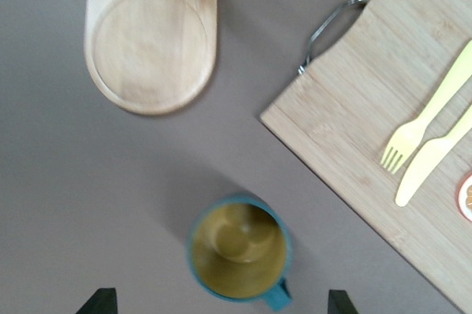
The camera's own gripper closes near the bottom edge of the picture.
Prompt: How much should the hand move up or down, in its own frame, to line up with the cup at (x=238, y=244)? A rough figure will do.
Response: Down: 3 cm

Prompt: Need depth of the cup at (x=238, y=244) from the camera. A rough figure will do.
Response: 38 cm

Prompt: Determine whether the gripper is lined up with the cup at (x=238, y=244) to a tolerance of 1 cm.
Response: No

